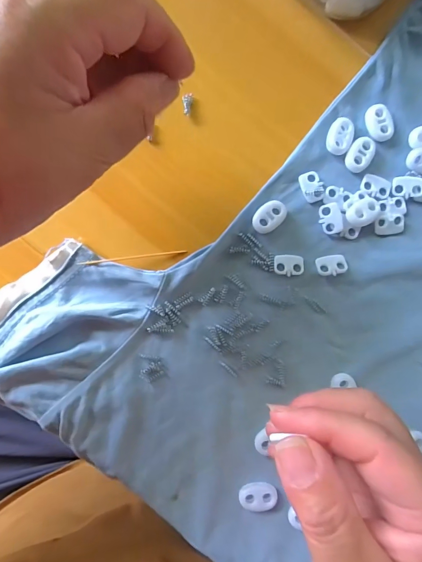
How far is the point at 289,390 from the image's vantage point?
0.221 metres

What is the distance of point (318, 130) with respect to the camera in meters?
0.225

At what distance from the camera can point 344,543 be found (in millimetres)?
129

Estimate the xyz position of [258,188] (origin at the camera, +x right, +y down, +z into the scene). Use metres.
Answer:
(0.029, -0.056, 0.223)

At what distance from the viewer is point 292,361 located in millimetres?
220

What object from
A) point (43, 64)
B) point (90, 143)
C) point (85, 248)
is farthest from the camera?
point (85, 248)

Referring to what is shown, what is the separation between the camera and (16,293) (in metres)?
0.212

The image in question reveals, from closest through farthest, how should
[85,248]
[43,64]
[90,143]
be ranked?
1. [43,64]
2. [90,143]
3. [85,248]

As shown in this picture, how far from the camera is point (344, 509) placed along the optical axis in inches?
5.18

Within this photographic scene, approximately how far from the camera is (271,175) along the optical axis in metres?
0.223

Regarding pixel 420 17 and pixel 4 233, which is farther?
pixel 420 17

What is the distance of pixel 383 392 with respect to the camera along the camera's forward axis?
222 millimetres

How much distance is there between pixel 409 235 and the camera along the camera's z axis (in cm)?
22.6

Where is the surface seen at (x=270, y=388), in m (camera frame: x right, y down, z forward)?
(0.036, 0.065, 0.221)

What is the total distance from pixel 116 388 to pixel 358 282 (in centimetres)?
15.9

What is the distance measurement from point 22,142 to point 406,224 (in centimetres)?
21.3

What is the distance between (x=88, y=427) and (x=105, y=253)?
103 mm

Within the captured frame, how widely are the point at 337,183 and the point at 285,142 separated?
0.041m

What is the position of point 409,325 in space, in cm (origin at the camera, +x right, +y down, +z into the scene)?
(12.4, 2.7, 22.6)

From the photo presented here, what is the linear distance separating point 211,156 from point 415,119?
0.131m

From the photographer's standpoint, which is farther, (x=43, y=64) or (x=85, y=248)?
(x=85, y=248)

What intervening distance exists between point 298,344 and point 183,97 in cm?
16.5
